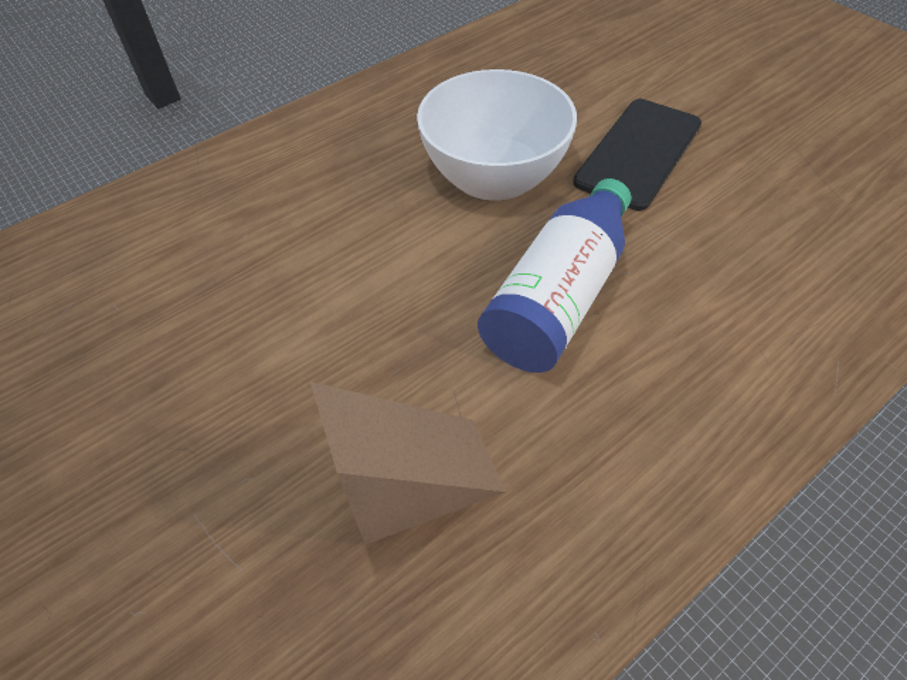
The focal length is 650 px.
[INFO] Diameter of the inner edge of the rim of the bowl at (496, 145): 12.4 cm
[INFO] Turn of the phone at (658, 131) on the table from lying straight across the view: 58°
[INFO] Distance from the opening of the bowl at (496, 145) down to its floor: 5.2 cm
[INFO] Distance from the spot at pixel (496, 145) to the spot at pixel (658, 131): 14.9 cm
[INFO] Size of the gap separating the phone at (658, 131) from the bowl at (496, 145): 2.1 cm
